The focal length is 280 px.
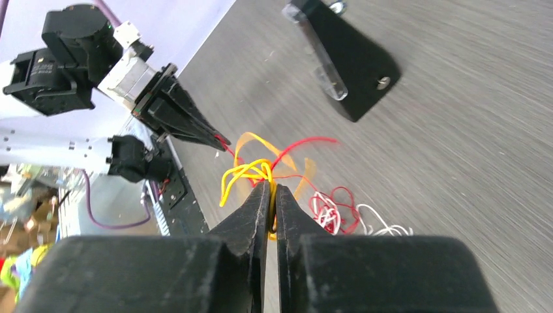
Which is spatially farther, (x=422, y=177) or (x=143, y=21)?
(x=143, y=21)

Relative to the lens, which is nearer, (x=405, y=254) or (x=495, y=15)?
(x=405, y=254)

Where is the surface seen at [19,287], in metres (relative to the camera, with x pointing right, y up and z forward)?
(-2.147, -1.081, 2.323)

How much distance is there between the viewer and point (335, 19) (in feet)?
1.030

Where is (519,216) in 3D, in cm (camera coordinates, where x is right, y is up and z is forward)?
(26.7, -6.5, 30.9)

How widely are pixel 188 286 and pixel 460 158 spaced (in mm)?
404

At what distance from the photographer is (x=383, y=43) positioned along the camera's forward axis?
17.97 inches

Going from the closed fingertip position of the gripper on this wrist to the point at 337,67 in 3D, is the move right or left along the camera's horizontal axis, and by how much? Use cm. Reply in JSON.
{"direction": "right", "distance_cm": 7.9}

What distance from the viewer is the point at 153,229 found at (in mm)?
673

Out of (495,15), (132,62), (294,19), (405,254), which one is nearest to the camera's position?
(405,254)

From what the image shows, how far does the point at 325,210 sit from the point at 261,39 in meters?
0.411

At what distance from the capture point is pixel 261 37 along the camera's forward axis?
63.2 cm

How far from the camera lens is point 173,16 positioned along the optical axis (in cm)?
73.8

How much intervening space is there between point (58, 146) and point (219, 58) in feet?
1.286

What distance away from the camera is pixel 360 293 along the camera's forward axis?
0.100 feet

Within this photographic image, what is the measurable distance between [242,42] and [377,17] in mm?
318

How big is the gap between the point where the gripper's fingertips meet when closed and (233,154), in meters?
0.431

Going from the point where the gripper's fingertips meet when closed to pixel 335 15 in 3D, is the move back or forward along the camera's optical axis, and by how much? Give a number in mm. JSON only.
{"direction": "forward", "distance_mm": 162}

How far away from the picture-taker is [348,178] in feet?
1.419

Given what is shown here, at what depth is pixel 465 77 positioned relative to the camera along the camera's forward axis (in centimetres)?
37.6

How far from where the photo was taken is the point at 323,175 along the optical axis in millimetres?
459

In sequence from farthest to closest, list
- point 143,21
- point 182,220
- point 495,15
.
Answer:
point 143,21 > point 182,220 > point 495,15

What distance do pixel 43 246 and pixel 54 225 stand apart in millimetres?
615

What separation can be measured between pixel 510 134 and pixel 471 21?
0.172m

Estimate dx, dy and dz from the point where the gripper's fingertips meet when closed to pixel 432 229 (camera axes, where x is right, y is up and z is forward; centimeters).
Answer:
(19.8, -7.3, 20.3)

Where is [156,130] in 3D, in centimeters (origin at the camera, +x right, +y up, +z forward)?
(-16.9, 3.8, 38.8)

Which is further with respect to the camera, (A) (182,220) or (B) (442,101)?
(A) (182,220)
